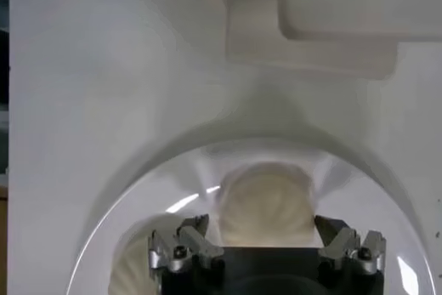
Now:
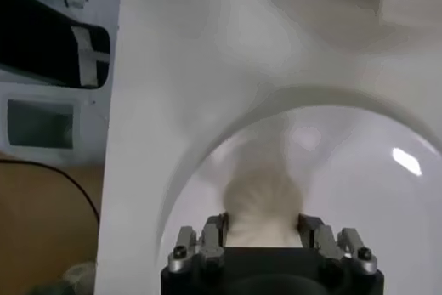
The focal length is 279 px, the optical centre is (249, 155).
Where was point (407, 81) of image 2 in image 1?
[342, 99]
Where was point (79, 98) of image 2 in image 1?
hidden
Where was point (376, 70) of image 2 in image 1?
[305, 91]
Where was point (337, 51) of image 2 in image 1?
[259, 73]
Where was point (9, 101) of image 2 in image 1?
out of view
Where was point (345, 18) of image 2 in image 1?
[266, 34]
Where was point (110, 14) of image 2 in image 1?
hidden
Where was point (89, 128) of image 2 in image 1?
hidden
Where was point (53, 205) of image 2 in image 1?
hidden
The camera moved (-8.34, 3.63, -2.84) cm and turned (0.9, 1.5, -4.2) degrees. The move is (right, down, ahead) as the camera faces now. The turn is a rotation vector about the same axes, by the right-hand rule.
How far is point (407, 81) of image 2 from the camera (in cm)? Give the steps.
Same point in image 1: (342, 99)
Lens distortion: small
Corrected for the turn = (342, 99) rotated by (-0.9, -1.5, 4.2) degrees = (337, 111)
Shift in x = 337 − 407 = -70 px
Pixels from centre = 337 − 249 = 88 px
Depth = (focal length × move right − pixels from centre × move ahead) / shift = (279 × (-8.34) − 88 × (-2.84)) / (-70) = (-2326.86 − (-249.92)) / (-70) = -2076.94 / (-70) = 29.7 cm
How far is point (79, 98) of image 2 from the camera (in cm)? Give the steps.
Same point in image 1: hidden, so can't triangulate
Depth by eye ≈ 74.5 cm
